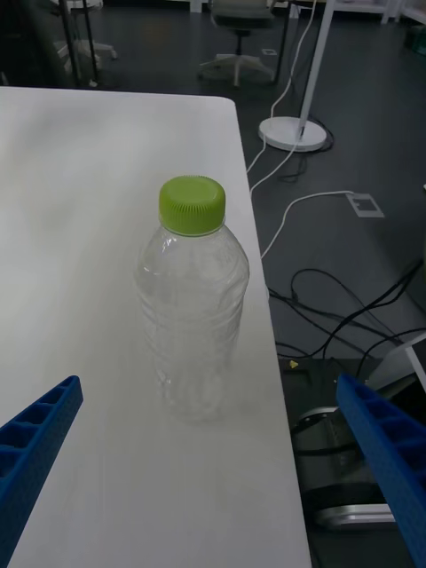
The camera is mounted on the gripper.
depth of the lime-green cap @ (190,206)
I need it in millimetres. Estimated at 153 millimetres.
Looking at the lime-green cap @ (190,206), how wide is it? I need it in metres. I'd put it at 0.03 metres.
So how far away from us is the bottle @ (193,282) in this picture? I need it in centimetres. Depth: 17 centimetres.
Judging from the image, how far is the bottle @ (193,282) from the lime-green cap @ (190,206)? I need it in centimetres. approx 4 centimetres
